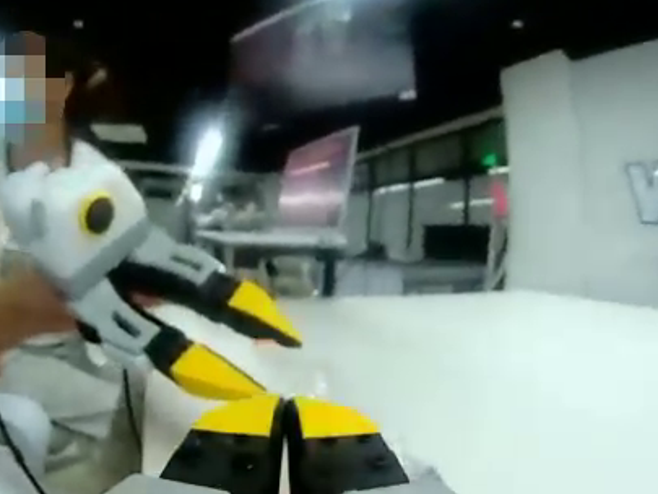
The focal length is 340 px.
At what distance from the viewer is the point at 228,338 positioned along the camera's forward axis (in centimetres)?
40.0

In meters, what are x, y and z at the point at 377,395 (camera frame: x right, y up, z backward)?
(0.045, -0.127, -0.277)

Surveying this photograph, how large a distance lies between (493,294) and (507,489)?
98.7 centimetres

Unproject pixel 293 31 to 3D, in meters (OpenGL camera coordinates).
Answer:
(-0.078, 0.586, -0.807)

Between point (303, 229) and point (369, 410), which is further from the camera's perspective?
point (303, 229)

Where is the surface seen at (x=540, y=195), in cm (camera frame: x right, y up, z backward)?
(176.2, 39.9, -244.7)

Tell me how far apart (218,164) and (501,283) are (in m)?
3.736

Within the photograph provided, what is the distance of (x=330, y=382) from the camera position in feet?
0.977

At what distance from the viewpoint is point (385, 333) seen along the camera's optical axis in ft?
1.641

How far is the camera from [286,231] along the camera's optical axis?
920 millimetres

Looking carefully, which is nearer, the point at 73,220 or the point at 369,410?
the point at 73,220

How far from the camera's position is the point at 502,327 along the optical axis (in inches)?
22.10

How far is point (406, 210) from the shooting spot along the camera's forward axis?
435.2 centimetres

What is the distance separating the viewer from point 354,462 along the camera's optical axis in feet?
0.230

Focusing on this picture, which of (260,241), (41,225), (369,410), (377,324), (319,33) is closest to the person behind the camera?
(41,225)

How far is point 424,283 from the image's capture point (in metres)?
2.476

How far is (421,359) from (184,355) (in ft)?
0.917

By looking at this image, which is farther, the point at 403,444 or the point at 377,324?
the point at 377,324

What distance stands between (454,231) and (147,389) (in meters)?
3.392

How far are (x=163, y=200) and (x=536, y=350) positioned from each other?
4624mm

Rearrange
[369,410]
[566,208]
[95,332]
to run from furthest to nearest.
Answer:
[566,208] > [369,410] > [95,332]

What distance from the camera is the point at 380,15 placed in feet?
2.158

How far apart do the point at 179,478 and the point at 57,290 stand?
18.2cm
